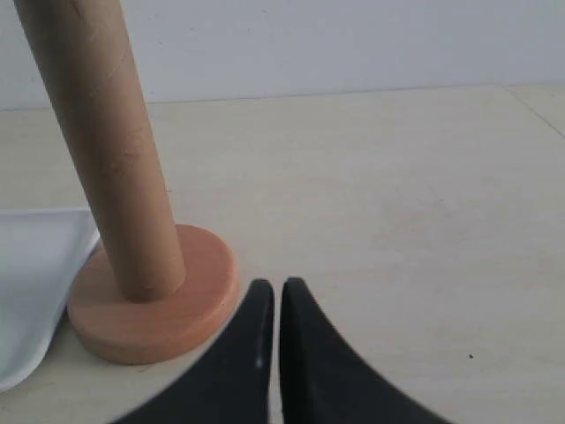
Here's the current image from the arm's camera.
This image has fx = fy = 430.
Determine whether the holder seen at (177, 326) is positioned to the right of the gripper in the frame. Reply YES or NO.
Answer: NO
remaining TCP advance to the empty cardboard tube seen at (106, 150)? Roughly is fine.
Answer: 14 centimetres
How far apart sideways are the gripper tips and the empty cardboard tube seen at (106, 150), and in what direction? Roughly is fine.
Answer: 9 centimetres left
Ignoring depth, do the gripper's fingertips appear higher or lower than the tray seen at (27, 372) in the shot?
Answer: Higher
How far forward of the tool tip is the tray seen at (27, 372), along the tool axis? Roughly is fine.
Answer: 13 centimetres
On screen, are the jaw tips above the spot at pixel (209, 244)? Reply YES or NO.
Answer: NO
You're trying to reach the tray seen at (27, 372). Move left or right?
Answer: Left
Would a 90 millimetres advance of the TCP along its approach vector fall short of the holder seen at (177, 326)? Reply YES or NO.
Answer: YES
